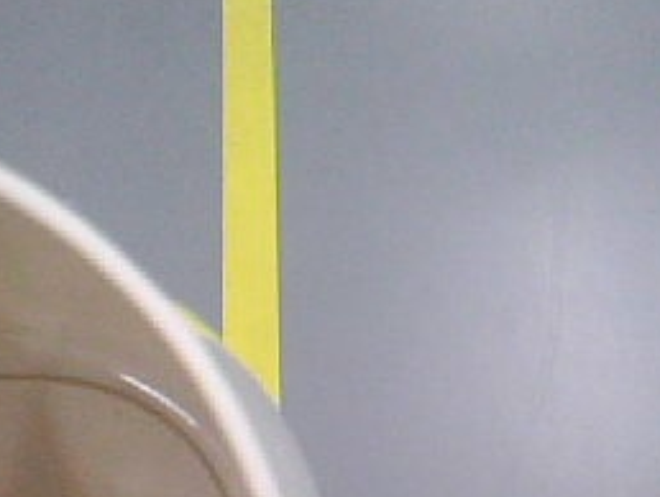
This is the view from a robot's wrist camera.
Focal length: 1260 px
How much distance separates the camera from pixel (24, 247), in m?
around 0.133 metres

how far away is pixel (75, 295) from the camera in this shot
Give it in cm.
around 14.6 centimetres

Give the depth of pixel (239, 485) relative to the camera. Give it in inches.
around 6.8 inches

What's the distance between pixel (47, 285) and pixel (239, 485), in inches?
around 1.7 inches

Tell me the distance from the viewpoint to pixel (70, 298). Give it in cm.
around 14.9 centimetres

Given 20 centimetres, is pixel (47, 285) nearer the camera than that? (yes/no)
yes

